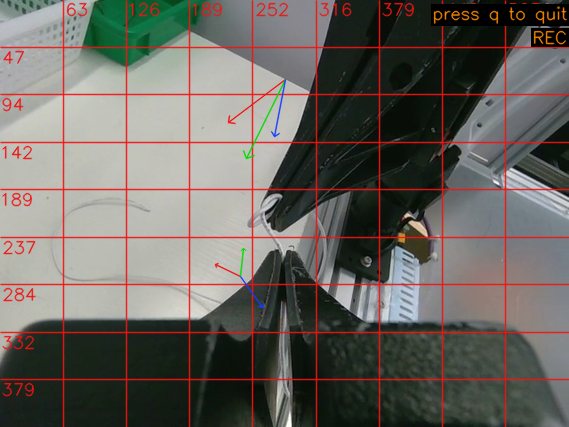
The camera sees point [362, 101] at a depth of 14 cm.
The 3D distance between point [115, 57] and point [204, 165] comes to 22 cm.
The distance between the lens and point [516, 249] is 58 cm.
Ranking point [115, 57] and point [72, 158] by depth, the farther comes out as point [115, 57].
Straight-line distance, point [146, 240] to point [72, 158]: 13 cm.
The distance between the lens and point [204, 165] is 44 cm.
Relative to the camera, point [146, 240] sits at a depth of 36 cm.
